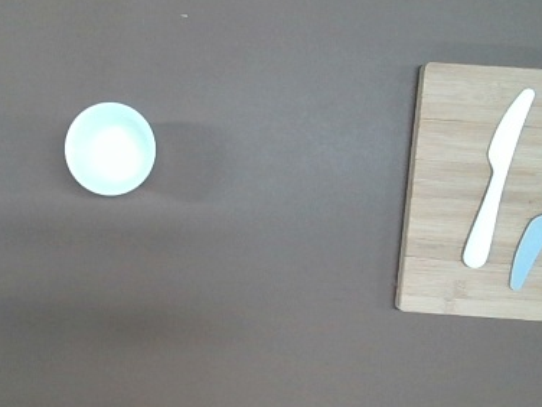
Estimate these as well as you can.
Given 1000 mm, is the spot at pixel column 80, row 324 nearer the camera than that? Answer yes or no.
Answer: yes
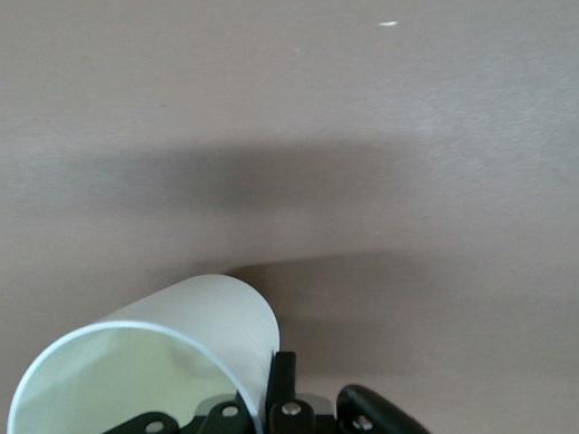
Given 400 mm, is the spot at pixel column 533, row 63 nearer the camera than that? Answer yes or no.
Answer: yes
